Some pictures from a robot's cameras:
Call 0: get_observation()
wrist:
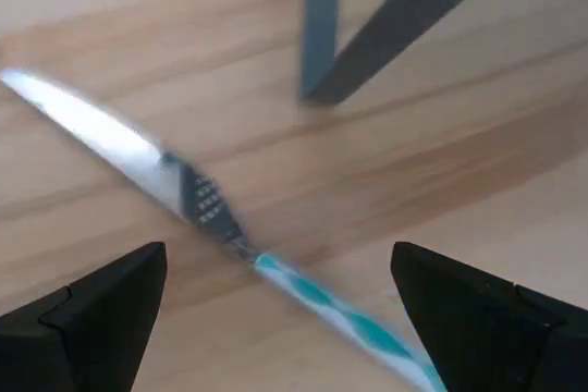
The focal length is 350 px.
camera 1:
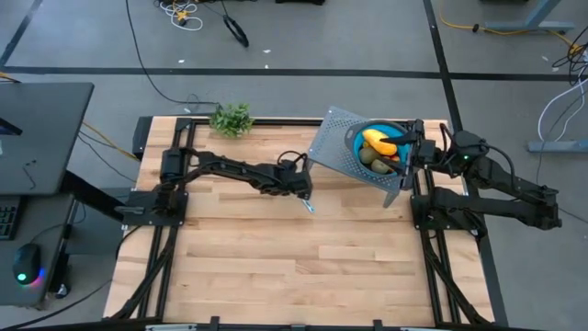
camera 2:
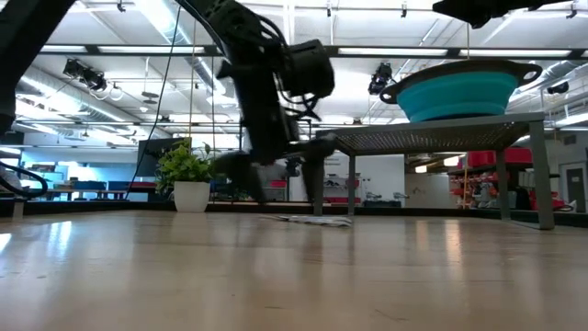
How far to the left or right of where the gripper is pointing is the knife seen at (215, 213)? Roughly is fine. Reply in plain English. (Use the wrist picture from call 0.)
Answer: The arm's lateral step to align the jaws with the knife seen at (215, 213) is 0.02 m to the left.
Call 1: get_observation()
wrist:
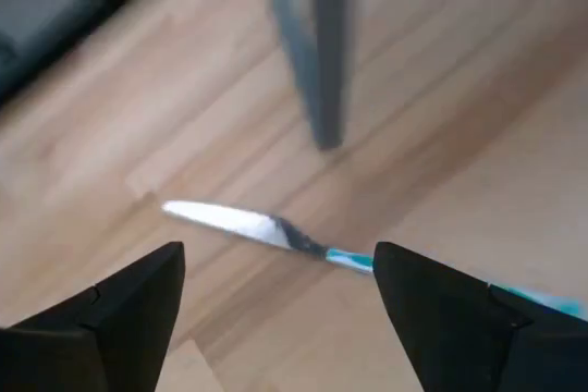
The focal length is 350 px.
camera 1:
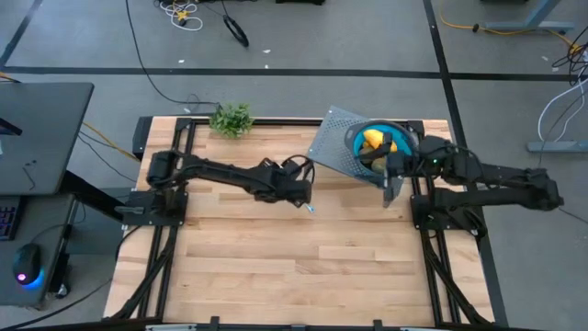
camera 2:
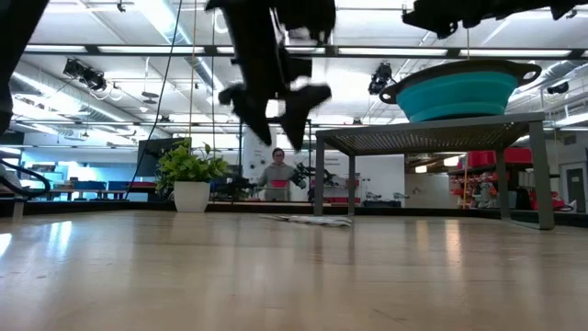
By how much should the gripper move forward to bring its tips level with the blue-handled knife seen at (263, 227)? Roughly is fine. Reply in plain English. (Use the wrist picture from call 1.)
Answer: Projected onto the approach axis, the distance from the fingertips to the blue-handled knife seen at (263, 227) comes to 0.10 m.
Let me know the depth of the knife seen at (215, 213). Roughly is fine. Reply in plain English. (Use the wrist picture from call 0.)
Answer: The knife seen at (215, 213) has a depth from the camera of 0.13 m.
